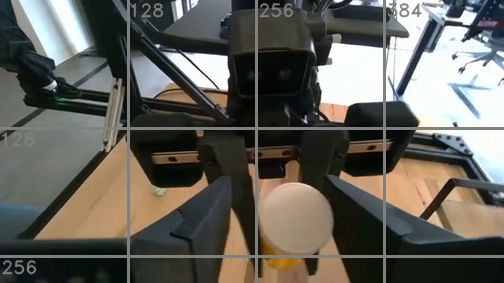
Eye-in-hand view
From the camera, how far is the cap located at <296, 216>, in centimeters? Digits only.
9.1
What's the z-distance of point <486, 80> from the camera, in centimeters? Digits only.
276.5
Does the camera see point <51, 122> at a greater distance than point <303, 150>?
Yes
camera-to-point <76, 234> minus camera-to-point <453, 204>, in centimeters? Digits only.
10.4
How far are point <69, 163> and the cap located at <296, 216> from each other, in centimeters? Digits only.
183.5
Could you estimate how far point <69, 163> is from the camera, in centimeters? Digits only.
151.7
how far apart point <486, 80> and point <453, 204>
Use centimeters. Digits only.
347.0
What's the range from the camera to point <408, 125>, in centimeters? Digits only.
17.1
